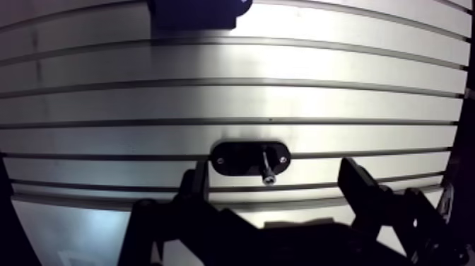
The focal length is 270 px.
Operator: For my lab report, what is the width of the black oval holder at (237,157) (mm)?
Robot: 46
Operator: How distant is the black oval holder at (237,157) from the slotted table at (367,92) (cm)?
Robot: 19.8
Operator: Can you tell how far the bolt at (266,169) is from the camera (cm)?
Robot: 32.0
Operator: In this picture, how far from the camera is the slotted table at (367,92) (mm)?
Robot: 331
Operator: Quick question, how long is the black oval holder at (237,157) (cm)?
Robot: 10.6
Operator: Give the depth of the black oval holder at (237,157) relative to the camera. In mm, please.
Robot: 346
